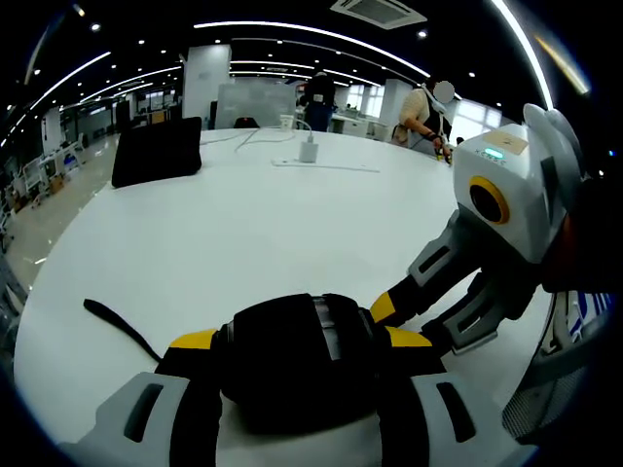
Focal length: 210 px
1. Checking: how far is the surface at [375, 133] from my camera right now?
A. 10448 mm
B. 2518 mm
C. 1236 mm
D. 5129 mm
D
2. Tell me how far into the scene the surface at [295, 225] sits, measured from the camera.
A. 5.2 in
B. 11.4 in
B
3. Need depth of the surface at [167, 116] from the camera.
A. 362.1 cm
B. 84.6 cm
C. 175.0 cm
A
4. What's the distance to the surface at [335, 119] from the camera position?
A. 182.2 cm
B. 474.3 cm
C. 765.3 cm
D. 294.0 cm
D
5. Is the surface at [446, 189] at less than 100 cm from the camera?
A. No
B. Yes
B
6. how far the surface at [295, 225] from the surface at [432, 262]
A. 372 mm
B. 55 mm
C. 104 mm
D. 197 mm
D
